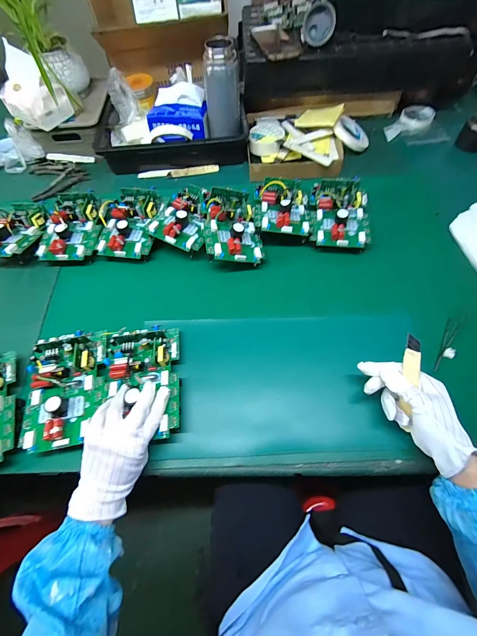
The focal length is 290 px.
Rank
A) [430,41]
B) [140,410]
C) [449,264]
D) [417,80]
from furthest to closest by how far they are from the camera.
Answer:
[417,80], [430,41], [449,264], [140,410]

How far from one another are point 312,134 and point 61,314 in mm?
703

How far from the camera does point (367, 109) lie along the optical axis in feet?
2.62

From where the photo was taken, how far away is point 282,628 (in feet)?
0.88

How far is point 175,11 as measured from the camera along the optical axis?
705mm

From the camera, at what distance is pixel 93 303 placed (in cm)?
60.2

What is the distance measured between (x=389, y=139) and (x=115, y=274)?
77.2 centimetres

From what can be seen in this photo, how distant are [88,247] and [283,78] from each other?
1.974ft

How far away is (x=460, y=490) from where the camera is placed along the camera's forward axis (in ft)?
1.12

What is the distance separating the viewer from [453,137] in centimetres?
75.2

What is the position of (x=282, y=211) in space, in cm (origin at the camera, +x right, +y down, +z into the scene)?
(8.5, -20.5, 56.1)

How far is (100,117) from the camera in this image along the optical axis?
72.9 cm

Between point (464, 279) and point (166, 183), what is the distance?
26.94 inches

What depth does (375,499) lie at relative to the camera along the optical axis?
572 mm

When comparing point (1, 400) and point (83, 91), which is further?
point (83, 91)

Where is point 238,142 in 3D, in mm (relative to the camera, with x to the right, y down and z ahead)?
(-1, -422, 697)

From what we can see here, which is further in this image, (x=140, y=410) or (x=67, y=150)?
(x=67, y=150)

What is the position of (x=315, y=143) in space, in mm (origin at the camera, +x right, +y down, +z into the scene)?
(186, -425, 705)

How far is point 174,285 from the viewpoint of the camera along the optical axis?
25.55 inches

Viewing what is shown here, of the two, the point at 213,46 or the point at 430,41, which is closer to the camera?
the point at 213,46

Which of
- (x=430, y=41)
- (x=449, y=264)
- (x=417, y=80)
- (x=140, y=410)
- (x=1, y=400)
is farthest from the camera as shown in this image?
(x=417, y=80)

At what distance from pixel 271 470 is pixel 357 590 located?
5.99 inches

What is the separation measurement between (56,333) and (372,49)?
3.224ft
